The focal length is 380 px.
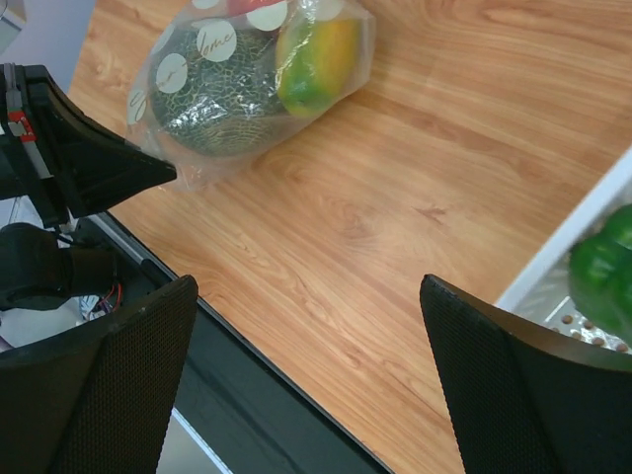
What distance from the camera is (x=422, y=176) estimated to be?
31.1 centimetres

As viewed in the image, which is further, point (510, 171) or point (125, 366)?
point (510, 171)

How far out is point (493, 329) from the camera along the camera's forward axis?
0.092 m

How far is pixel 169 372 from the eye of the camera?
0.392 feet

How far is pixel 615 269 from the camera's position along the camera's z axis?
0.170 m

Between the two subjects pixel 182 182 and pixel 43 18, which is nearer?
pixel 182 182

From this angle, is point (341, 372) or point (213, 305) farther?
point (213, 305)

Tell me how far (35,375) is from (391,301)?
0.931 feet

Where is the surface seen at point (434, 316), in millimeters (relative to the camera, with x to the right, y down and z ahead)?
(43, 28, 134)

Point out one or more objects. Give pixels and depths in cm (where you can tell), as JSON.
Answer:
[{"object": "black rail", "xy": [247, 395], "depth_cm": 39.1}, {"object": "orange-red peach", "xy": [247, 5]}, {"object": "yellow fruit", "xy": [316, 59], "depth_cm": 26.7}, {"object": "grey-green bumpy ball", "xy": [212, 94], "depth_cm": 27.1}, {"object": "glossy pepper", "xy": [602, 267], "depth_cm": 17.4}]

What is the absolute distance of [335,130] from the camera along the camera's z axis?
35.2 centimetres

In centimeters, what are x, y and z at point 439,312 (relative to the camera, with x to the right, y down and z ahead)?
(4.3, 2.6, 12.9)

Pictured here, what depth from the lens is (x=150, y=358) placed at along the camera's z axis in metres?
0.105

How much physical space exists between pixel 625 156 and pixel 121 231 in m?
0.526

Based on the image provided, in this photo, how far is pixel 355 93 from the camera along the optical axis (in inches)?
13.51

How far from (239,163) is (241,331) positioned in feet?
0.578

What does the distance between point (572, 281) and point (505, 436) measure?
0.476 feet

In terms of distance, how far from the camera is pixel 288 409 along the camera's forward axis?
0.365 m
